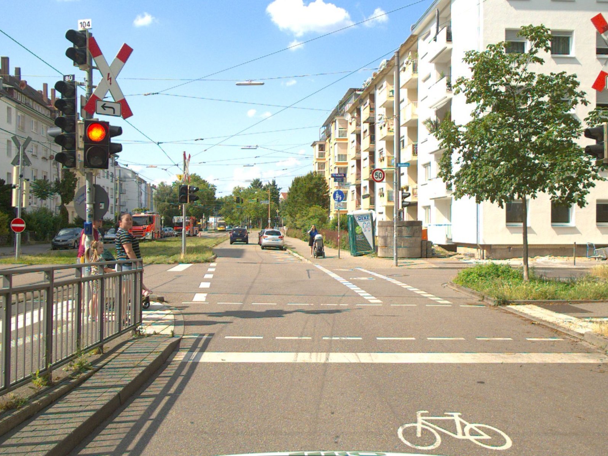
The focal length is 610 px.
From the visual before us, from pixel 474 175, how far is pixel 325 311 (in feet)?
20.5

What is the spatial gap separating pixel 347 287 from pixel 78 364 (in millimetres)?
10471

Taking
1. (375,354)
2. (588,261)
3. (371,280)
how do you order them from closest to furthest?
(375,354) < (371,280) < (588,261)

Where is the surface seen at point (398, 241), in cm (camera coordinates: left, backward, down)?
(-456, -2968, 61)

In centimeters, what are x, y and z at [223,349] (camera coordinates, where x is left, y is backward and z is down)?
(99, -759, 142)

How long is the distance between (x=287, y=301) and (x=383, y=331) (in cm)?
403

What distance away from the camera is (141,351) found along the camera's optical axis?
22.6 ft

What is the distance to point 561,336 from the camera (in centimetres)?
856

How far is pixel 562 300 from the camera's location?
12.5m

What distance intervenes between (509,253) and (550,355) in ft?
83.7

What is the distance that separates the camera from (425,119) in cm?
4160

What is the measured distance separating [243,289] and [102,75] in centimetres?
646

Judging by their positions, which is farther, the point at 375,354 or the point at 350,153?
the point at 350,153

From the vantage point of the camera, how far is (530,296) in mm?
12637

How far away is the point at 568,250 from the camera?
31858 mm

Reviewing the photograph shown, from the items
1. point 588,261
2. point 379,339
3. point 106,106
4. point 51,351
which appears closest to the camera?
point 51,351

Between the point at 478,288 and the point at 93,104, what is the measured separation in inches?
368

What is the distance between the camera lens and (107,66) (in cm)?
1018

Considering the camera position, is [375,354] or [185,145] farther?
[185,145]

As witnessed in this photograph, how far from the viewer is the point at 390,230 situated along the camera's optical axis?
29850 mm

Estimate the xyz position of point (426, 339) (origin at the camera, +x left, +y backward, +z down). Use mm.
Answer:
(-1649, -8295, 1439)

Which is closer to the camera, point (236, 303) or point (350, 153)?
point (236, 303)

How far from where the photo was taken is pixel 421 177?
42.5 m
